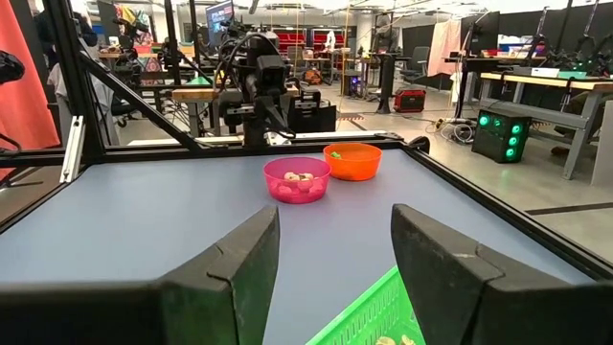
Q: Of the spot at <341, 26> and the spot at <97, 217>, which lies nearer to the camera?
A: Pretty sure it's the spot at <97, 217>.
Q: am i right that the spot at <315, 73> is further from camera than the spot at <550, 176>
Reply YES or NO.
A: YES.
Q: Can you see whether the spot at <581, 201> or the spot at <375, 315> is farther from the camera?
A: That's the spot at <581, 201>.
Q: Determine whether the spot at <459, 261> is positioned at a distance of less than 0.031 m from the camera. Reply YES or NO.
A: NO.
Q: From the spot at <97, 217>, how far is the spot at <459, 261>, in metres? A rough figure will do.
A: Best guess: 0.5 m.
